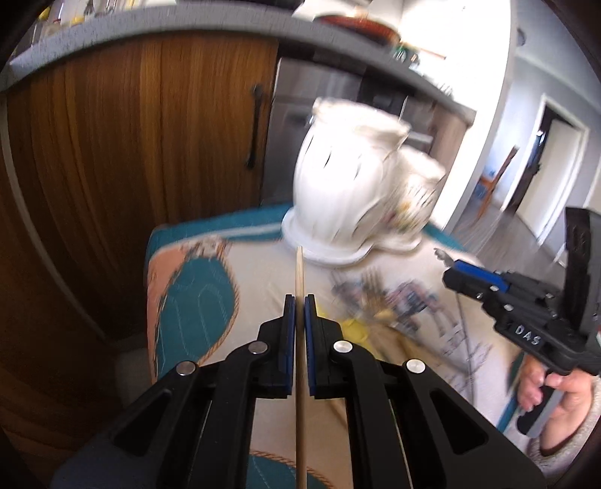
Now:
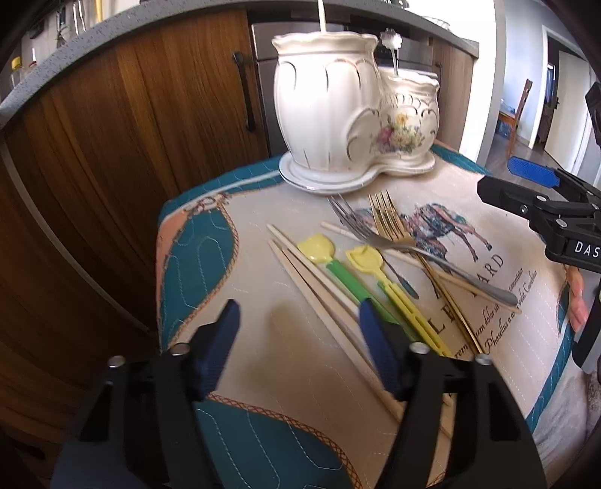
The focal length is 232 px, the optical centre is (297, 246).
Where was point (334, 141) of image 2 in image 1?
[346, 223]
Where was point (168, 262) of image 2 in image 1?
[165, 303]
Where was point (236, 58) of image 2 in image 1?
[255, 92]
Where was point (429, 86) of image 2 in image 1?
[435, 181]
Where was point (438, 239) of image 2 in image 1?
[412, 316]
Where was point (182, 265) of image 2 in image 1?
[181, 312]
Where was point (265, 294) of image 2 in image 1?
hidden
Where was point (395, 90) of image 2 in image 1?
[407, 182]
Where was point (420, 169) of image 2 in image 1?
[407, 246]
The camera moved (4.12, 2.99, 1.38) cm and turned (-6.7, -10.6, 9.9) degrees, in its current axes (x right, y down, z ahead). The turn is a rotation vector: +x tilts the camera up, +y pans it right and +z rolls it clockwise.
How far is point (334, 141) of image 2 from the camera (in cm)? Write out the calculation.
Same point in image 1: (346, 223)
Lens distortion: too large to triangulate
Depth by eye ≈ 16.4 cm
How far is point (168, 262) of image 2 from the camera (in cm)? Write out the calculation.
Same point in image 1: (165, 303)
Lens distortion: too large to triangulate
Depth by eye ≈ 17.8 cm
